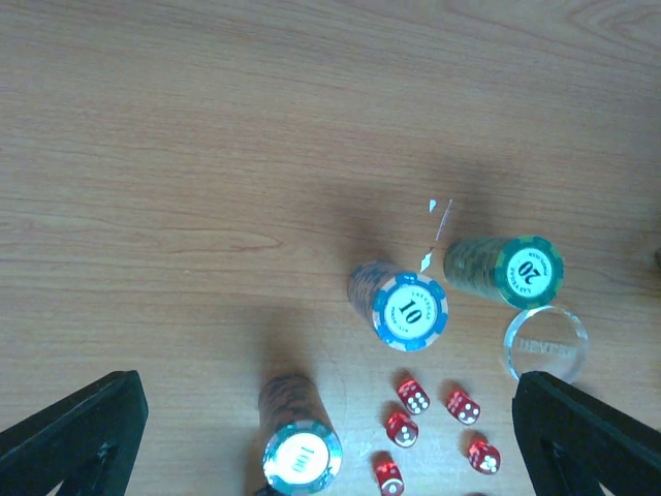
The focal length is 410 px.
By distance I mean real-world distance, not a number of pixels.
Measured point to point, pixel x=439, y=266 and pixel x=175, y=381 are 7.4 inches apart.
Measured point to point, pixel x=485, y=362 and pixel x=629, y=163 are 7.1 inches apart.
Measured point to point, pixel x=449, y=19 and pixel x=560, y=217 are 6.2 inches apart.
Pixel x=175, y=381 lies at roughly 10.0 inches from the camera.
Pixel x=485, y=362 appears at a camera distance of 11.2 inches.
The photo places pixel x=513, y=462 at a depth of 11.5 inches.
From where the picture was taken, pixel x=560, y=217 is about 11.3 inches away.
